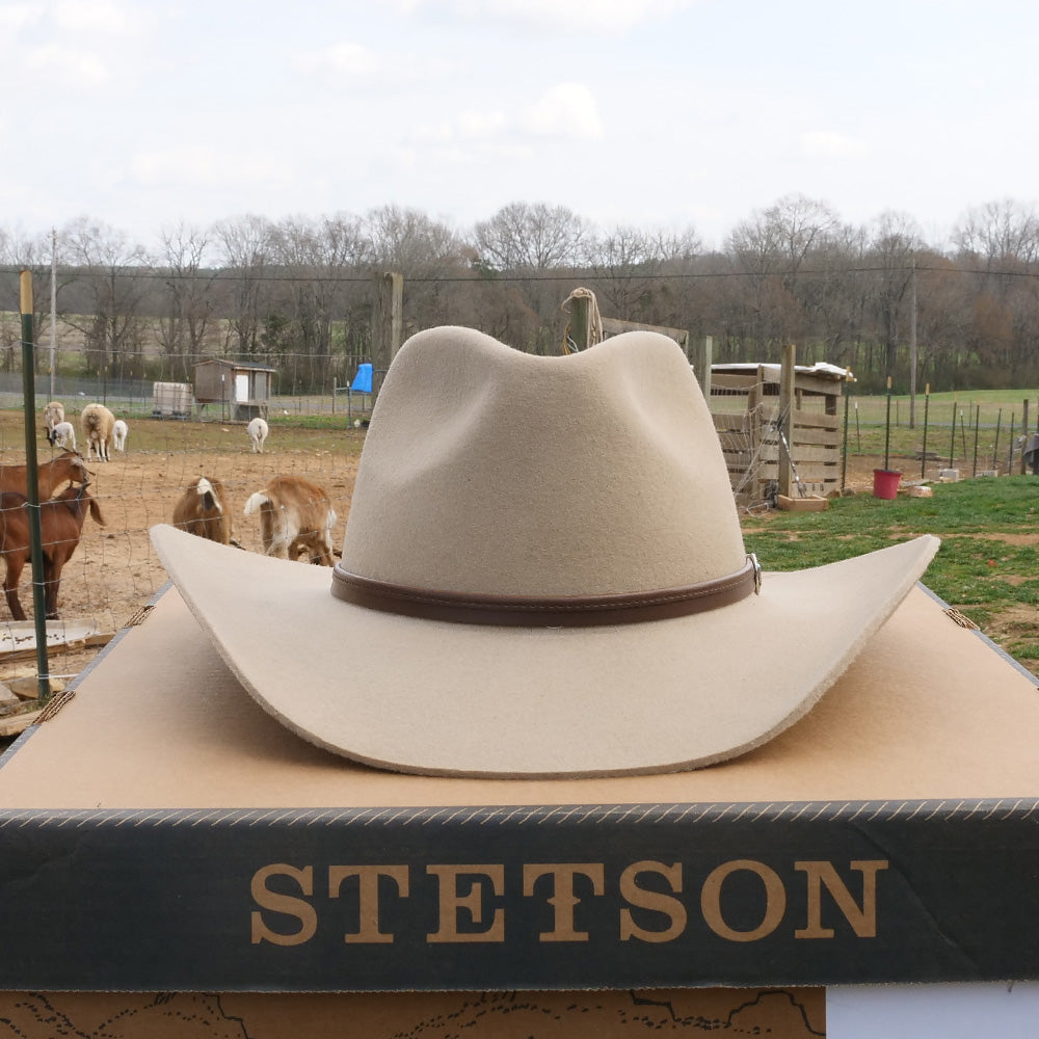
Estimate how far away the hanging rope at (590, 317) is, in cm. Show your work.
Endpoints: (580, 287), (581, 351)
Physical size ≈ 15.6 cm
Size in the image = √((581 - 580)² + (351 - 287)²) = 64 px
Focal length ≈ 1080 px
Distance from the camera = focal length · physical size / size in the image = 1080 · 15.6 / 64 = 263.2 cm
